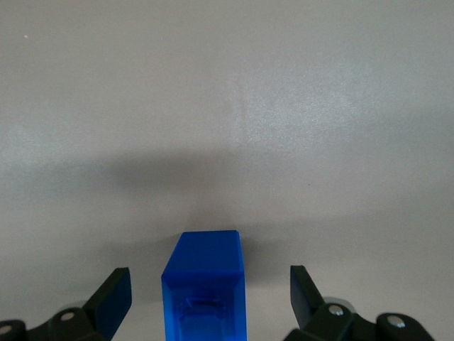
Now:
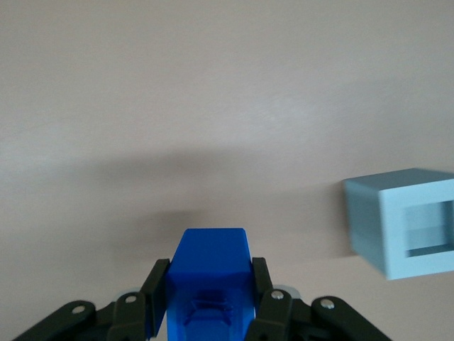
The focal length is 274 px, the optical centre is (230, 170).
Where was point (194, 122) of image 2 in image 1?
[392, 30]
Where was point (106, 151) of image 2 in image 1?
[251, 76]
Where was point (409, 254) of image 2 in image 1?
out of view
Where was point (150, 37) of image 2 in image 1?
out of view
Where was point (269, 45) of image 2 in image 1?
out of view
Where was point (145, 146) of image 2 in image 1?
[312, 68]
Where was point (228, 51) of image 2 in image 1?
out of view
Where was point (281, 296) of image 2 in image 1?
on the gripper
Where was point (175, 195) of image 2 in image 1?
[355, 146]
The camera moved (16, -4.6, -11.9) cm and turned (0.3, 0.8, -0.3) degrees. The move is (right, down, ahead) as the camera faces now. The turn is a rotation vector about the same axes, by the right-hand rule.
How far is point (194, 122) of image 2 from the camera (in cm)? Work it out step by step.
In image 1: (392, 30)
Lens distortion: small
Without the rotation = (392, 30) rotated by (-0.3, -0.8, 0.3) degrees = (387, 34)
Parallax in x = 387 - 194 = 193 px
Pixels from centre = 387 - 230 = 157 px
Depth = (focal length * move right - pixels from centre * move ahead) / parallax = (274 * 16 - 157 * (-11.9)) / 193 = (4384 - (-1868.3)) / 193 = 6252.3 / 193 = 32.4 cm
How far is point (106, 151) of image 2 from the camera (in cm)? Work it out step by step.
In image 1: (251, 76)
Lens distortion: small
Without the rotation = (251, 76) rotated by (-0.3, -0.8, 0.3) degrees = (248, 78)
Parallax in x = 248 - 106 = 142 px
Pixels from centre = 248 - 230 = 18 px
Depth = (focal length * move right - pixels from centre * move ahead) / parallax = (274 * 16 - 18 * (-11.9)) / 142 = (4384 - (-214.2)) / 142 = 4598.2 / 142 = 32.4 cm
